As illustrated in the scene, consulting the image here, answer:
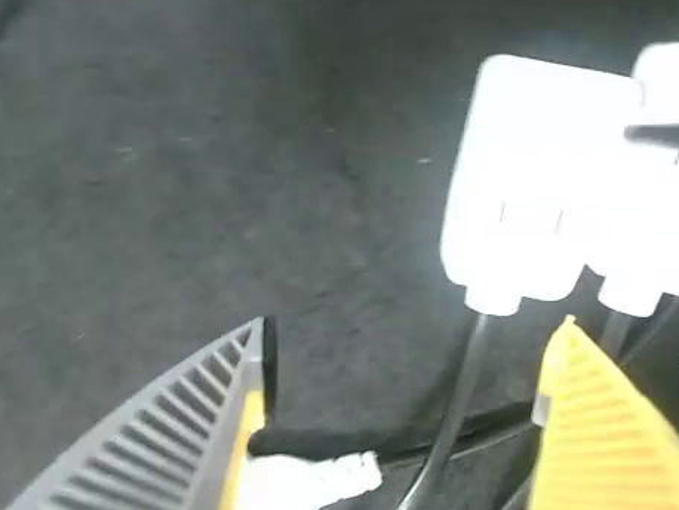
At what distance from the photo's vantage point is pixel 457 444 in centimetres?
18.0

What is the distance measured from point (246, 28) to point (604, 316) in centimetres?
10.9

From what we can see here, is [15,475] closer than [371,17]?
No

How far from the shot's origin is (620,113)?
0.13 m

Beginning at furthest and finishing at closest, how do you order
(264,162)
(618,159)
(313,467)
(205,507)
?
(313,467)
(264,162)
(618,159)
(205,507)

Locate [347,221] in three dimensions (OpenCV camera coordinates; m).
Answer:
(0.002, -0.008, 0.163)

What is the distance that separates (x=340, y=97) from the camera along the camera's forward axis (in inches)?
6.05

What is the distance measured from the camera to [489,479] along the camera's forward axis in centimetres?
18.4

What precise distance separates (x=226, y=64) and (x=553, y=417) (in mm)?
104

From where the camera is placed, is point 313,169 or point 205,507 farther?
point 313,169

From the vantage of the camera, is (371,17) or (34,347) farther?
(34,347)

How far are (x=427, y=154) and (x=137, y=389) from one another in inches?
3.83

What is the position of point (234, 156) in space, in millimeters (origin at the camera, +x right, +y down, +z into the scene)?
(-25, -23, 158)

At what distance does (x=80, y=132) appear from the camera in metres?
0.16

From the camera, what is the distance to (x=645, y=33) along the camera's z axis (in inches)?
5.82

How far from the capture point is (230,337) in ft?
0.38

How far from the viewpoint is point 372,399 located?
177 mm

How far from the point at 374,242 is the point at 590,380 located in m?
0.07

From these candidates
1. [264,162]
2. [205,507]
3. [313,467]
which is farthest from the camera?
[313,467]

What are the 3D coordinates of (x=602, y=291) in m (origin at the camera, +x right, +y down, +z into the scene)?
(0.057, 0.008, 0.151)

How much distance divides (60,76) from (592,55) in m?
0.12

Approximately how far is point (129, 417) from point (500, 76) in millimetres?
92

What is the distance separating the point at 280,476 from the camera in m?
0.18
